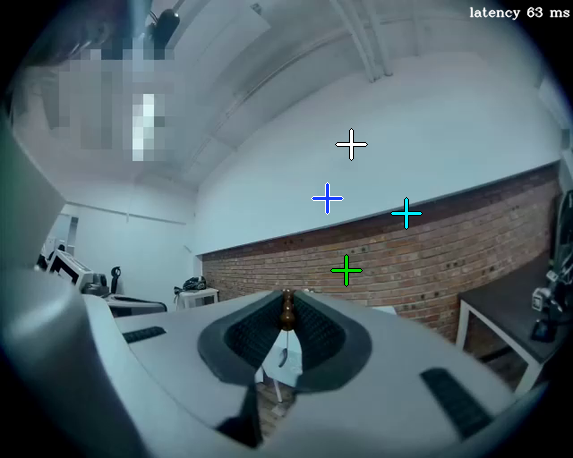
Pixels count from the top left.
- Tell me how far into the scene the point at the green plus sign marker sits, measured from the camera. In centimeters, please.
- Roughly 98 centimeters.
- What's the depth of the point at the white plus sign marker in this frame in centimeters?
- 93 centimeters from the camera.
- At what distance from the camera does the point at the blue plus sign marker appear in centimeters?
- 101 centimeters.
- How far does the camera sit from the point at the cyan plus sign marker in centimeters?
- The camera is 77 centimeters from the point at the cyan plus sign marker.
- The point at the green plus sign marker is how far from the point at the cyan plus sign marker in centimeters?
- It comes to 62 centimeters.
